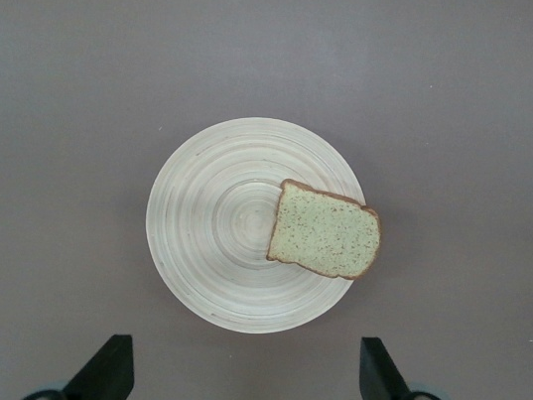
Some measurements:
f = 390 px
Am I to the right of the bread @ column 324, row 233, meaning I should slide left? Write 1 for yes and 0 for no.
0
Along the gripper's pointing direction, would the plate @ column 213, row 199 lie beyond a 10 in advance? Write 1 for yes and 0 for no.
1
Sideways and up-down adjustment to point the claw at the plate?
2.9 in to the left / 1.1 in up
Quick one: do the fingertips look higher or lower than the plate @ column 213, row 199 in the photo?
lower
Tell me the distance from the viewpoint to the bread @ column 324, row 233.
20.1 in
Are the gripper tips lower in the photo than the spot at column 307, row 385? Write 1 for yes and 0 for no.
0
